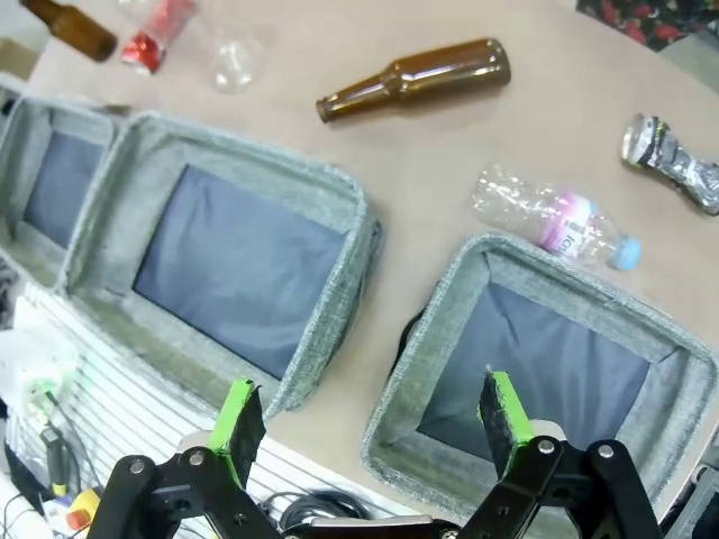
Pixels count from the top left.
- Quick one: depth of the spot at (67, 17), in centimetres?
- 36.9 centimetres
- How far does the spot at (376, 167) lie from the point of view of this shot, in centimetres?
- 40.2 centimetres
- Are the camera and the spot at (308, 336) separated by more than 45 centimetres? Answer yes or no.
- no
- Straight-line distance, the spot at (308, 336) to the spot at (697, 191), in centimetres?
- 39.8 centimetres
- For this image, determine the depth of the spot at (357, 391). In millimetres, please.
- 399 millimetres
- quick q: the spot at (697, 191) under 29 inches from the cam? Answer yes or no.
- yes
